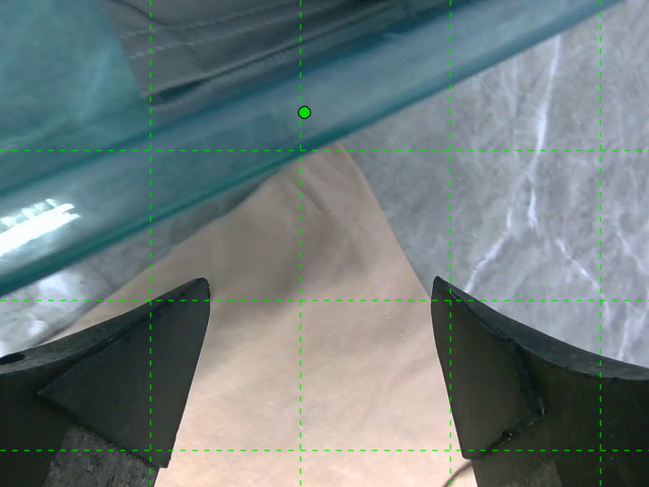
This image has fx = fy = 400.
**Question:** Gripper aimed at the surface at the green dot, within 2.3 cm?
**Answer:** No.

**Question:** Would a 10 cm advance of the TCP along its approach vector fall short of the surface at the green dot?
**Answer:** No.

